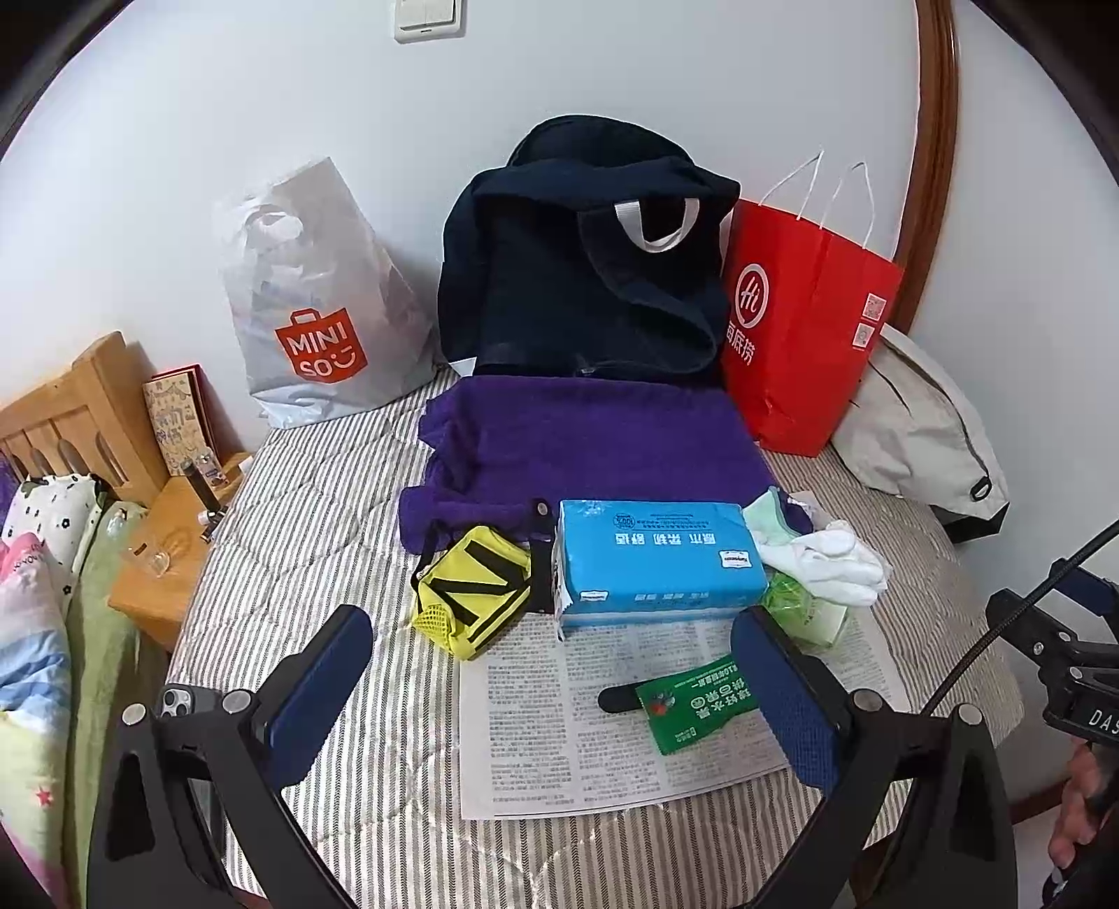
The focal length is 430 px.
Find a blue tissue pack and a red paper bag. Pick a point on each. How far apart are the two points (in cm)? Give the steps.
Blue tissue pack: pixel (627, 563), depth ≈ 29.5 cm
Red paper bag: pixel (810, 295), depth ≈ 35.1 cm
Gap in the image plane ≈ 32.7 cm
Depth gap = 35.1 - 29.5 = 5.6 cm
Distance = √(gap in the image plane² + depth gap²) = √(32.7² + 5.6²) = 33.2 cm
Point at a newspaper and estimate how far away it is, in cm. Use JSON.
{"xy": [538, 746], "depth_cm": 24.9}
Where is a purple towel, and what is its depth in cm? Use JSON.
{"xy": [510, 440], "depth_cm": 46.3}
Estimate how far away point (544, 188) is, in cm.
36.2
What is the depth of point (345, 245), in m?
0.329
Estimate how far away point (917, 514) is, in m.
0.428
